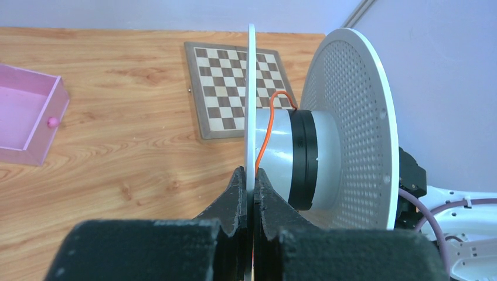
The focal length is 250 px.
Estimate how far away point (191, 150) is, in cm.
56.3
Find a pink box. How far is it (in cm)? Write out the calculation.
Position in the image: (33, 93)
Opposite edges: (34, 72), (34, 164)
Apparent size = 164 - 72 = 92 px
Physical size ≈ 16.6 cm
Depth = focal length · physical size / apparent size = 250 · 16.6 / 92 = 45.1 cm
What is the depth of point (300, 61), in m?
0.844
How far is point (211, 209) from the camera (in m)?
0.086
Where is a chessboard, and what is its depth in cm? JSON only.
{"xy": [216, 61], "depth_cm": 67.2}
